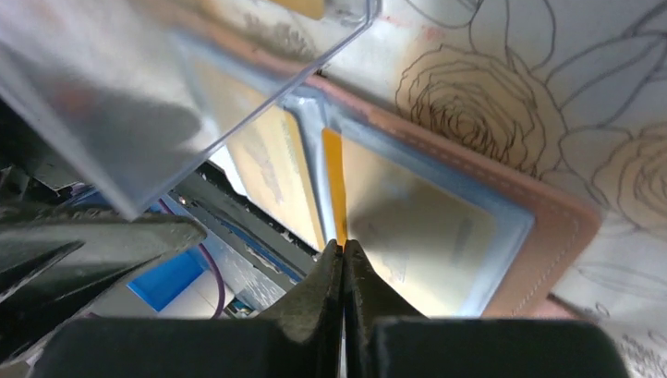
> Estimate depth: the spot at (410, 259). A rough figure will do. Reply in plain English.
About 135 mm.
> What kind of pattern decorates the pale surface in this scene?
The pale surface has a pattern of outlined flowers and leaves.
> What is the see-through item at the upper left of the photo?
It looks like a clear plastic container or cover with straight edges.
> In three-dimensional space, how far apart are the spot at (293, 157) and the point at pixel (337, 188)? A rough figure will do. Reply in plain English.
Roughly 19 mm in a straight line.
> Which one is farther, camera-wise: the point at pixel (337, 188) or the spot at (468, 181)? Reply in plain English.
The farther one is the point at pixel (337, 188).
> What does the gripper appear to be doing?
It appears to be reaching for a flat, cream-coloured item with an orange-yellow edge.
